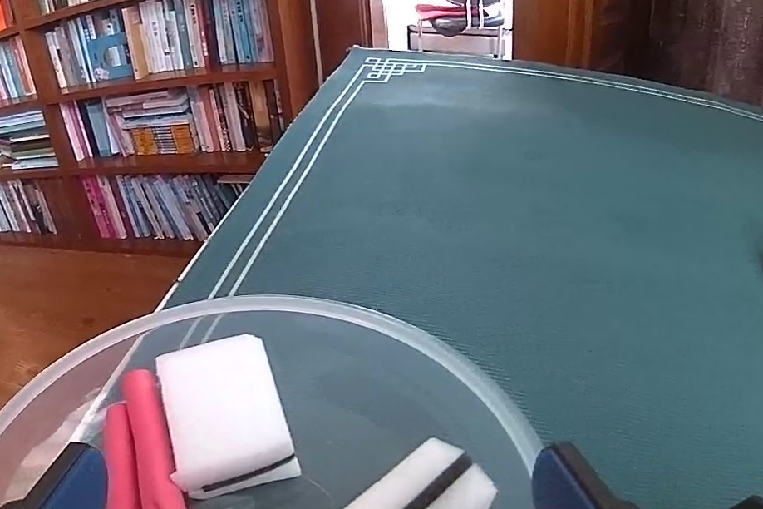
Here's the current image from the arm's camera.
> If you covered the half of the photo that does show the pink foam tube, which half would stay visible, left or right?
right
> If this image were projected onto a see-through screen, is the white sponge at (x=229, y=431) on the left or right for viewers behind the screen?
right
